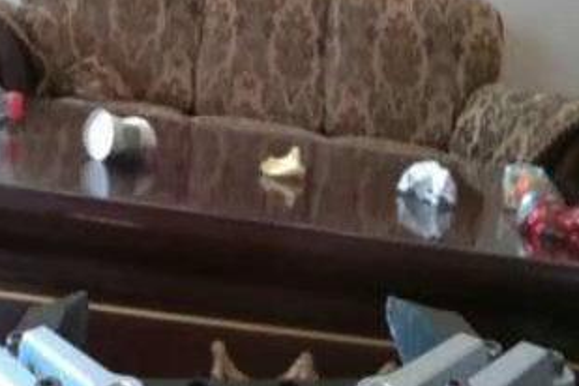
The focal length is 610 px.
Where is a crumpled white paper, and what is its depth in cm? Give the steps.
Pixel: (428, 184)
Endpoints: (398, 184), (456, 184)
Size in pixels = 456 - 398 = 58 px
Real size ≈ 8.8 cm
Distance from the camera = focal length * real size / size in pixels = 610 * 8.8 / 58 = 92.6 cm
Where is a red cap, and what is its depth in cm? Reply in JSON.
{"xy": [15, 105], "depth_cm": 99.8}
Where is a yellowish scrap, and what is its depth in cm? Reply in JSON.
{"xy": [283, 162], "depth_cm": 97.5}
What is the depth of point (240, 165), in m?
0.979
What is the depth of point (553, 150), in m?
1.938
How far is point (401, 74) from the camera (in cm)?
250.9
